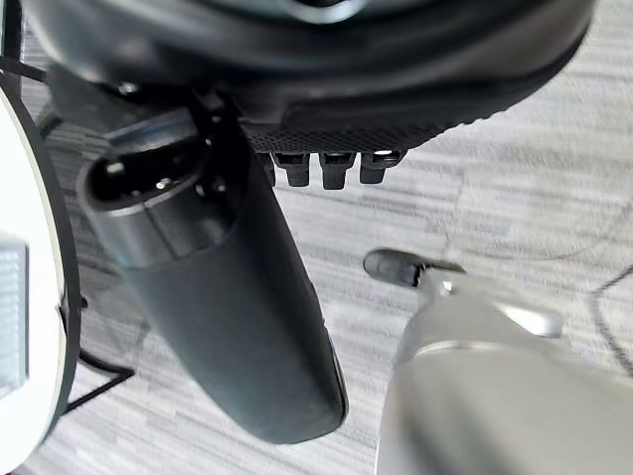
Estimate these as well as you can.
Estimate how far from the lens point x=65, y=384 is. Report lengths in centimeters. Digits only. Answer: 41.0
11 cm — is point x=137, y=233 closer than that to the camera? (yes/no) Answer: yes
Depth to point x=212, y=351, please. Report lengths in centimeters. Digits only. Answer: 6.4
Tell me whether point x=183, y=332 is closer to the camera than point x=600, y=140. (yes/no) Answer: yes
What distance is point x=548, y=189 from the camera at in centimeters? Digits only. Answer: 52.8
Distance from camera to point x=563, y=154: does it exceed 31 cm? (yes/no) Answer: yes
